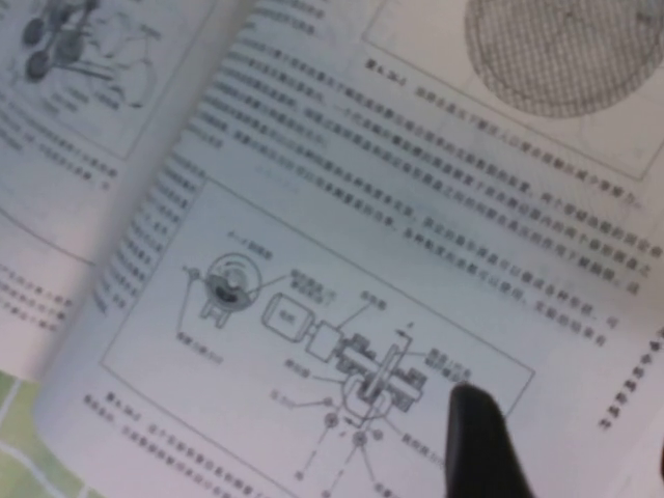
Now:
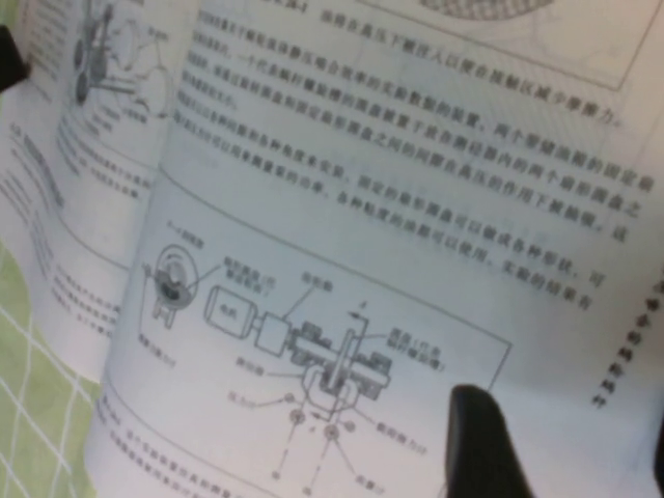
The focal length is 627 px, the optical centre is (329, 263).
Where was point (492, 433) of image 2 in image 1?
on the gripper
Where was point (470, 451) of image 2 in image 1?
on the gripper
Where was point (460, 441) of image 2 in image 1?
on the gripper
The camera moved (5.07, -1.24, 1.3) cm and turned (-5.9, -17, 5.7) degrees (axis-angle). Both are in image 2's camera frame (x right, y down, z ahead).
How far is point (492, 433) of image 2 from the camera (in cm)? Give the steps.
Same point in image 1: it moves with the camera, so can't triangulate
Estimated depth ≈ 9.5 cm
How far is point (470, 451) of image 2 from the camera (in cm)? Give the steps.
Same point in image 1: it moves with the camera, so can't triangulate
Estimated depth ≈ 9.0 cm
